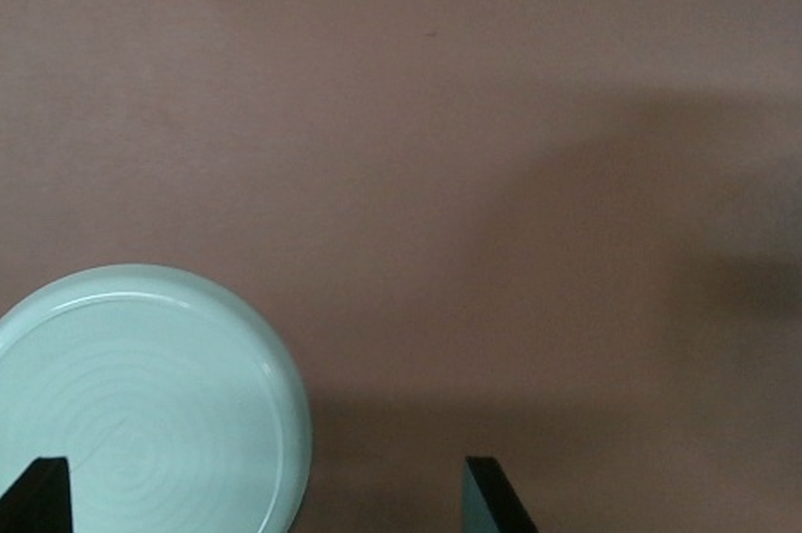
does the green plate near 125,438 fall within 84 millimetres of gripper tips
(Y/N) N
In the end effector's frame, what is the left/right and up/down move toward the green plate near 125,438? left: 77 millimetres, down: 54 millimetres
